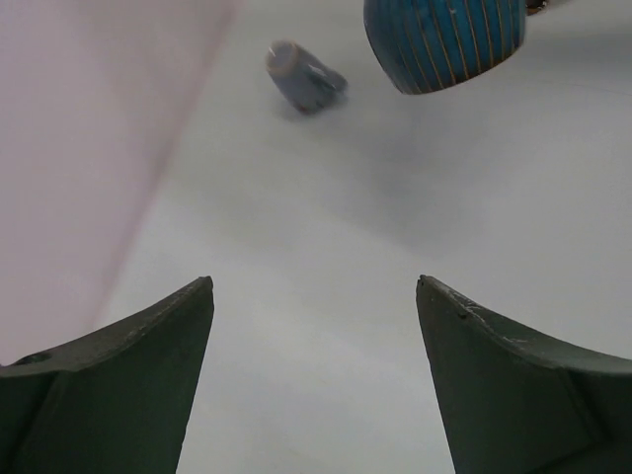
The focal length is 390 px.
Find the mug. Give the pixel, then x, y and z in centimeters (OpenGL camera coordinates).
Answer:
(444, 41), at (6.6, 10.5, -20.2)

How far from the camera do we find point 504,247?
1.235 ft

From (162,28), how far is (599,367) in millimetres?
687

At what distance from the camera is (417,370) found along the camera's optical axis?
395 mm

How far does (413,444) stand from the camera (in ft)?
1.260

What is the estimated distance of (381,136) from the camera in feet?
1.506

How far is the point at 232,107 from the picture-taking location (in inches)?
23.19

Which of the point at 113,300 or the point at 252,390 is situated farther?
the point at 113,300

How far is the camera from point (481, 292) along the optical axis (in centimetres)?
37.9

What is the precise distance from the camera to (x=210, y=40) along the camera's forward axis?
65.0 cm

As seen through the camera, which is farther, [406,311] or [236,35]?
[236,35]

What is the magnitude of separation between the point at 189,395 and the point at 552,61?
1.461 feet

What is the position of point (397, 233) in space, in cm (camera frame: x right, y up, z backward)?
(8.6, 0.5, -43.1)

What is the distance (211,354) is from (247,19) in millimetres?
519

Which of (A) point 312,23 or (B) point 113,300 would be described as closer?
(A) point 312,23

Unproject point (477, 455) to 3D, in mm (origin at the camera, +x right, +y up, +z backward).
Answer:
(39, -54, -93)

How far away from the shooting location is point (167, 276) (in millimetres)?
592

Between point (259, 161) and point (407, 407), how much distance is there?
0.368 m
